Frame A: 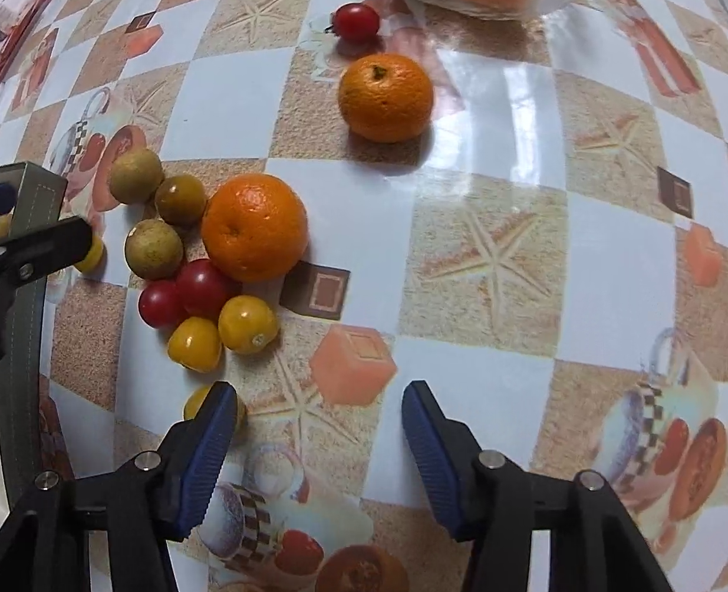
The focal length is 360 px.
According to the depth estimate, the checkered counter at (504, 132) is 5 inches from the camera.
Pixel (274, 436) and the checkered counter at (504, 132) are 6 inches apart.
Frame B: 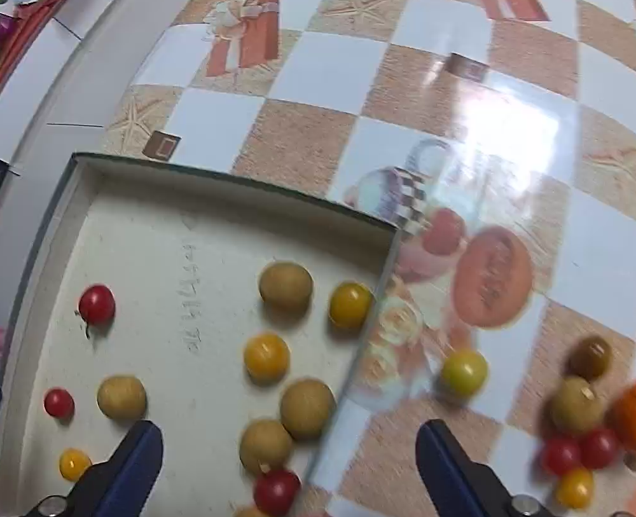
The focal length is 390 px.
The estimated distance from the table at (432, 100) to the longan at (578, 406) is 7 inches.
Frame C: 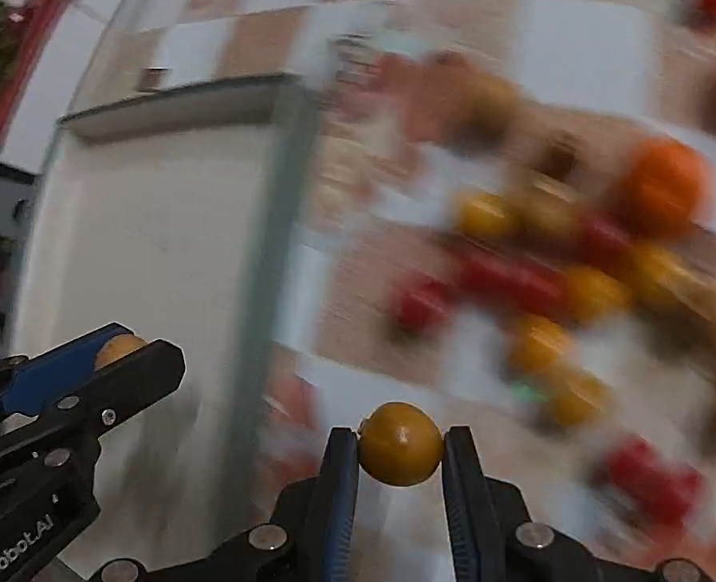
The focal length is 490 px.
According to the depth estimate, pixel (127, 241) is 11 inches from the camera.
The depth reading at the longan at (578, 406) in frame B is 5 inches.
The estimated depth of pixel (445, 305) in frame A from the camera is 5 inches.
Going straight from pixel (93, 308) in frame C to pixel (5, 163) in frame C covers 52 inches.
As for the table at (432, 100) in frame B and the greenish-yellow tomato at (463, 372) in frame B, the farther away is the table.
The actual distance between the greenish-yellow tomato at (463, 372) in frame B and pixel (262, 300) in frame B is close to 4 inches.
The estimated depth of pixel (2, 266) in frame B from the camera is 40 inches.
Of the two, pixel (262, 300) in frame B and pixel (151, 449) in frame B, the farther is pixel (262, 300) in frame B.
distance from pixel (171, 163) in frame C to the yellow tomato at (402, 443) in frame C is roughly 9 inches
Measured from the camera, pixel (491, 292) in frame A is 5 inches away.
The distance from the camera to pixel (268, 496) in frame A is 5 inches.
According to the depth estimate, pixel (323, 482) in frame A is 5 inches from the camera.
